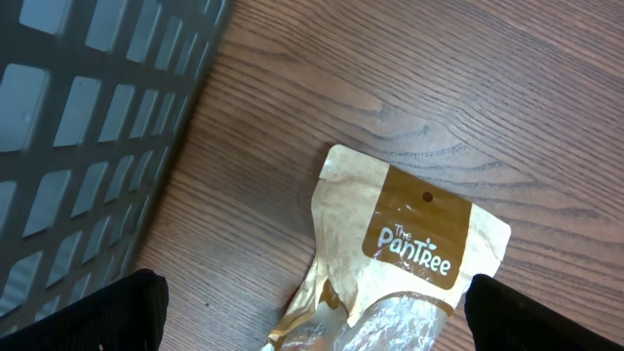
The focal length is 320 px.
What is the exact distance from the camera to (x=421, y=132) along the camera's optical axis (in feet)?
0.794

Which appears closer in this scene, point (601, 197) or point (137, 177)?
point (137, 177)

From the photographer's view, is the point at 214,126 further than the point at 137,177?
Yes

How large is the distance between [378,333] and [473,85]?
0.191 meters

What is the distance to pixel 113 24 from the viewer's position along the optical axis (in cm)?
10.8

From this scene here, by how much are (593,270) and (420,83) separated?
0.201 m

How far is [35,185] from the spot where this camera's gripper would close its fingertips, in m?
0.098

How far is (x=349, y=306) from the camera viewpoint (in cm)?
21.2

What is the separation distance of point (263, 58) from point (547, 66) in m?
0.210

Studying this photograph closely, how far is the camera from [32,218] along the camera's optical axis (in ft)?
0.367

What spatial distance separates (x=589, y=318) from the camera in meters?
0.253

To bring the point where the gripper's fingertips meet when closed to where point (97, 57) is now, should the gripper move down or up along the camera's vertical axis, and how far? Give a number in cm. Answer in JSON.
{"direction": "up", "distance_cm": 7.4}

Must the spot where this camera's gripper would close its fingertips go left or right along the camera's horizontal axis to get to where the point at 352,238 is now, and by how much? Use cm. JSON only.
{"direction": "right", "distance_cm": 2.7}

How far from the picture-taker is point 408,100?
0.240 meters

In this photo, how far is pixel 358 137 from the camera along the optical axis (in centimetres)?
24.6

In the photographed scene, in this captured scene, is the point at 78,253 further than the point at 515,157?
No

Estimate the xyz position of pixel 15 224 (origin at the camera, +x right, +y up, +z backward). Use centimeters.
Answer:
(-9.9, -1.6, -10.5)

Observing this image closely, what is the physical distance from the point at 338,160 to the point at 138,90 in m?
0.132

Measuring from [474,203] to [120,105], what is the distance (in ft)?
0.794

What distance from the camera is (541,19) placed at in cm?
22.6

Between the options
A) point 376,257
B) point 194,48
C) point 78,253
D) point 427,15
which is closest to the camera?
point 78,253

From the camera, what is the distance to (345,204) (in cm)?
21.6

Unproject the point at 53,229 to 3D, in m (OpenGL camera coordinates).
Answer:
(-0.104, -0.021, -0.126)

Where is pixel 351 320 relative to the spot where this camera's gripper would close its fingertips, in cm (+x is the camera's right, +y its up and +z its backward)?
(2.7, -6.2, -11.5)

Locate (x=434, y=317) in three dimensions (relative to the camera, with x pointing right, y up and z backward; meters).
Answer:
(0.082, -0.096, -0.214)

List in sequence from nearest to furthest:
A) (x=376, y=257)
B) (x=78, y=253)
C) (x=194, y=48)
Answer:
(x=78, y=253) < (x=194, y=48) < (x=376, y=257)

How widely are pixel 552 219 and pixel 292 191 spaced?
205 mm
